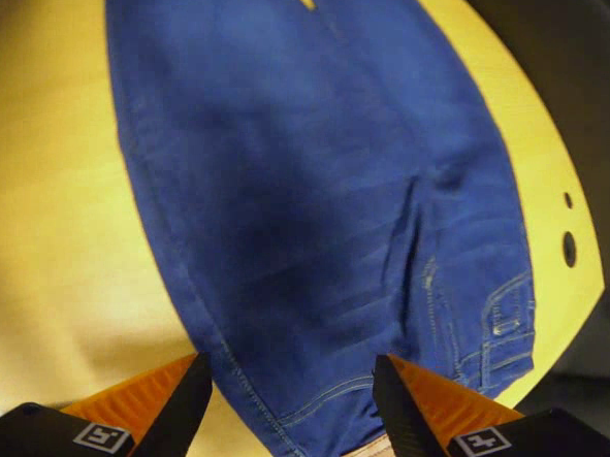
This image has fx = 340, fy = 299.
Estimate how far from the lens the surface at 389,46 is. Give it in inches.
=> About 10.3 inches.
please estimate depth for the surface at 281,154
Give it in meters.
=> Close to 0.197 meters.
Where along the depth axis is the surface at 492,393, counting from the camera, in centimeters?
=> Roughly 22.8 centimeters from the viewpoint.
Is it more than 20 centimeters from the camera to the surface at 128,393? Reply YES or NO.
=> NO
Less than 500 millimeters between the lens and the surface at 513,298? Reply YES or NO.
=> YES
